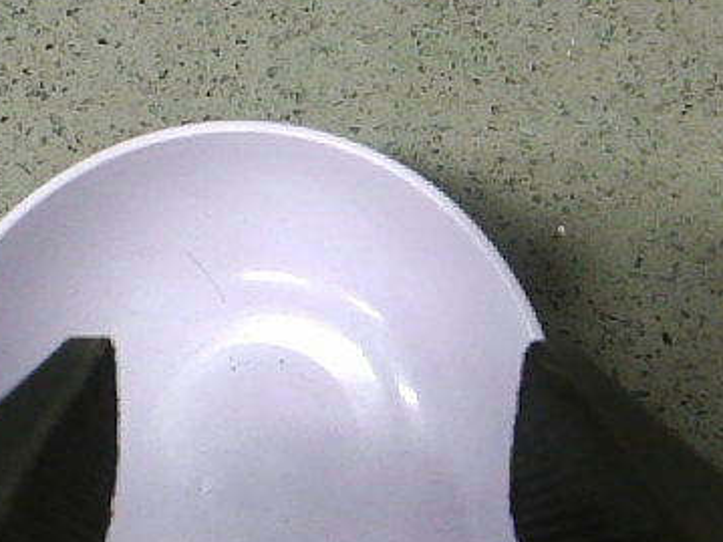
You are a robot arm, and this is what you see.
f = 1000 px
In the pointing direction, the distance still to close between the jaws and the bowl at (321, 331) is 11.2 cm.
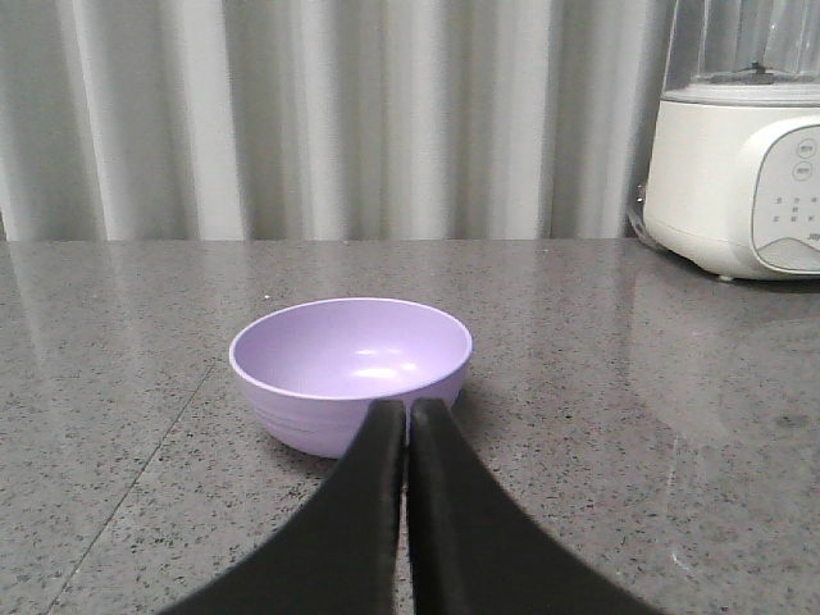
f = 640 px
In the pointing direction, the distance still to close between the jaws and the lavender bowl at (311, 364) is 25.1 cm.
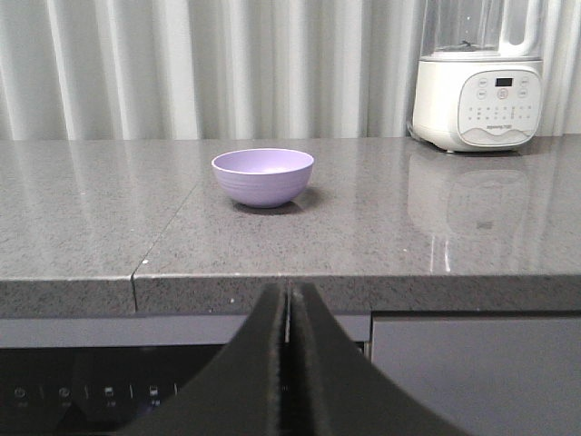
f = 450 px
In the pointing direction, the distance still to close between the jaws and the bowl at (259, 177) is 39.9 cm.
